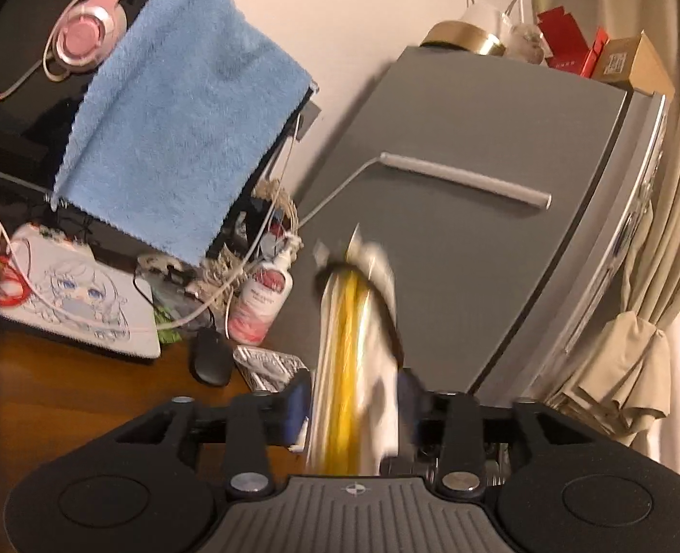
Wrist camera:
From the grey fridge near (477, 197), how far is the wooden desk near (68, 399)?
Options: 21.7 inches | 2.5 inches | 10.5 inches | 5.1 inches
21.7 inches
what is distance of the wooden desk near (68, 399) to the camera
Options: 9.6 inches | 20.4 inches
9.6 inches
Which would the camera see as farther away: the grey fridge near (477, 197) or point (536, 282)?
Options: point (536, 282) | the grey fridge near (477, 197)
the grey fridge near (477, 197)
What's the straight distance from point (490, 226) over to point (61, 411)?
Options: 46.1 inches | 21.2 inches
21.2 inches
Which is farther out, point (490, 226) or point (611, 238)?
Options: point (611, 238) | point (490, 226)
point (490, 226)
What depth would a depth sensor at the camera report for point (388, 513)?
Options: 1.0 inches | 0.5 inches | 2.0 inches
2.0 inches
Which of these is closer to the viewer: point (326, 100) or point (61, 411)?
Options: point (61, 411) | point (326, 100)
point (61, 411)
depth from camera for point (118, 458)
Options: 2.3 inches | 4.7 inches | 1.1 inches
2.3 inches
